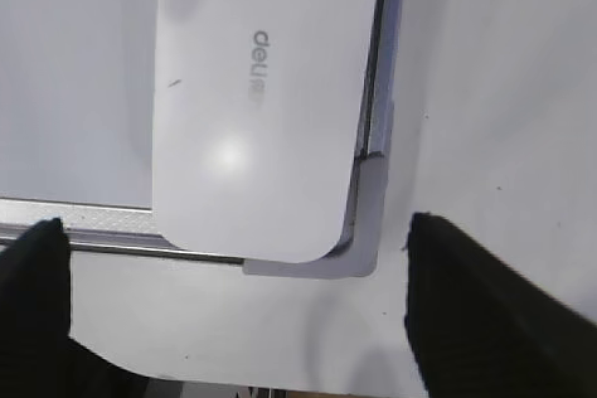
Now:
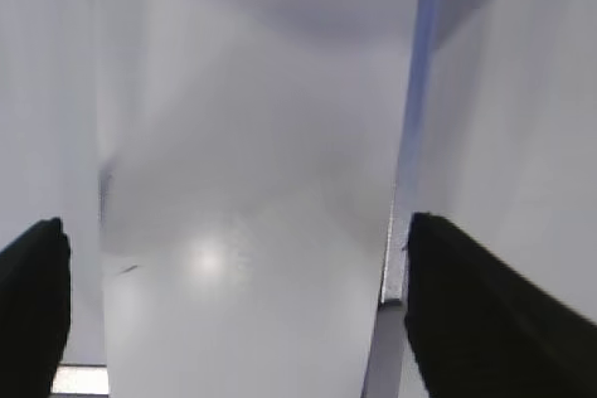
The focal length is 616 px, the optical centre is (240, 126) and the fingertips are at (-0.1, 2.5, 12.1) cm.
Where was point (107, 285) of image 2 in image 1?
[157, 98]
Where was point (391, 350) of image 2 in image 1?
[372, 200]
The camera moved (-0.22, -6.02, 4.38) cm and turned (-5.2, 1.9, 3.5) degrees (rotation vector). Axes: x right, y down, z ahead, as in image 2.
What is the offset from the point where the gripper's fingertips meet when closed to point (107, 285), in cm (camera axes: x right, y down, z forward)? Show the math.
Same point in image 1: (157, 98)
Lens distortion: small
Corrected for the turn = (157, 98) rotated by (5.2, -1.9, -3.5) degrees = (132, 47)
Shift in y = 47 - 285 = -238 px
Pixels from centre = 47 - 126 = -79 px
Depth = (focal length · move down - pixels from centre · move ahead) / shift = (616 · (-6.02) - (-79) · 4.38) / (-238) = (-3708.32 - (-346.02)) / (-238) = -3362.3 / (-238) = 14.1 cm
Right of the camera = (x - centre x) · depth / focal length = (107 - 240) · 14.1 / 616 = -3.0 cm
Down from the camera = (y - centre y) · depth / focal length = (285 - 126) · 14.1 / 616 = 3.6 cm
From the fingertips = (right, down, depth) - fingertips = (-3.0, 3.6, 14.1) - (-0.1, 2.5, 12.1) = (-2.9, 1.1, 2.0) cm
Is that point where the fingertips would close? no
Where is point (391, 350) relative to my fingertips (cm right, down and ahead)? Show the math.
Same point in image 1: (372, 200)
Lens distortion: small
Corrected for the turn = (372, 200) rotated by (5.2, -1.9, -3.5) degrees = (353, 136)
Shift in y = 136 - 350 = -214 px
Pixels from centre = 136 - 126 = 10 px
Depth = (focal length · move down - pixels from centre · move ahead) / shift = (616 · (-6.02) - 10 · 4.38) / (-214) = (-3708.32 - 43.8) / (-214) = -3752.12 / (-214) = 17.5 cm
Right of the camera = (x - centre x) · depth / focal length = (391 - 240) · 17.5 / 616 = 4.3 cm
Down from the camera = (y - centre y) · depth / focal length = (350 - 126) · 17.5 / 616 = 6.4 cm
From the fingertips = (right, down, depth) - fingertips = (4.3, 6.4, 17.5) - (-0.1, 2.5, 12.1) = (4.4, 3.9, 5.4) cm
Is that point where the fingertips would close? no
